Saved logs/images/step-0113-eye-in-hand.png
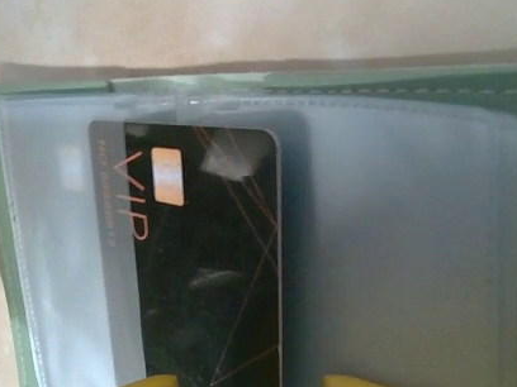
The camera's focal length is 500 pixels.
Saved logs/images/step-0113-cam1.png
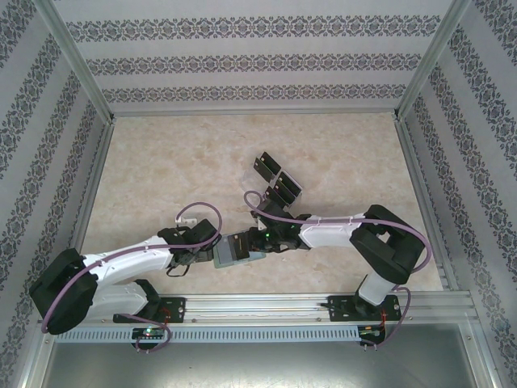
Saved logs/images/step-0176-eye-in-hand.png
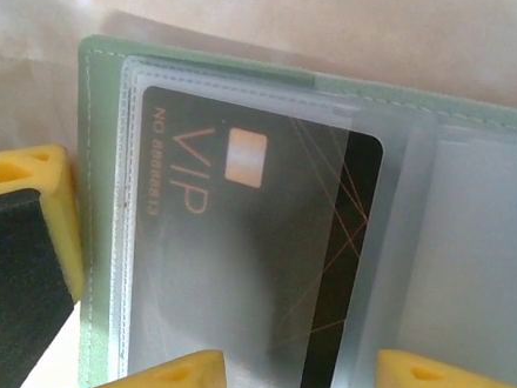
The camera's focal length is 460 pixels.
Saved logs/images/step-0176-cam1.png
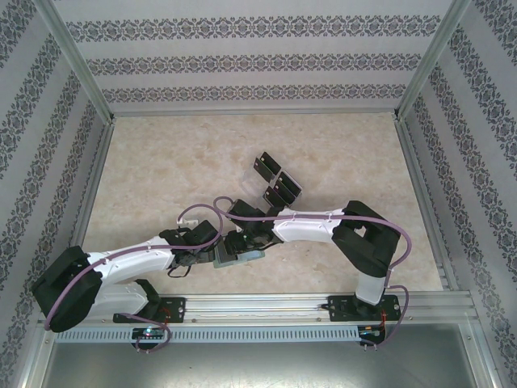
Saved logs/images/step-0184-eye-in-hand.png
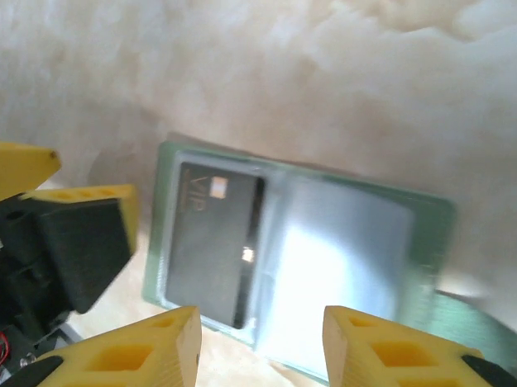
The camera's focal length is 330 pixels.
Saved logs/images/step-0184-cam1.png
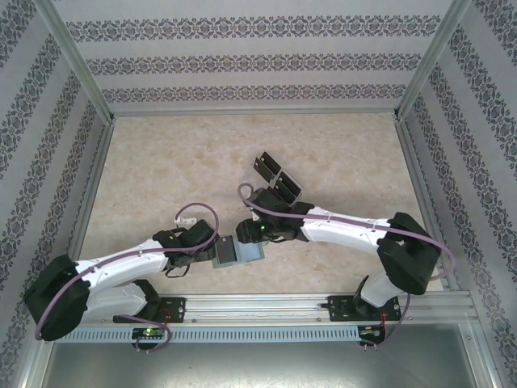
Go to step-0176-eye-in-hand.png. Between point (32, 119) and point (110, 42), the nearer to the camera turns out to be point (110, 42).
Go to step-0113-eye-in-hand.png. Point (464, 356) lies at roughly 3.1 in from the camera.
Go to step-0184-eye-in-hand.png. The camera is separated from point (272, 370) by 7.0 in.
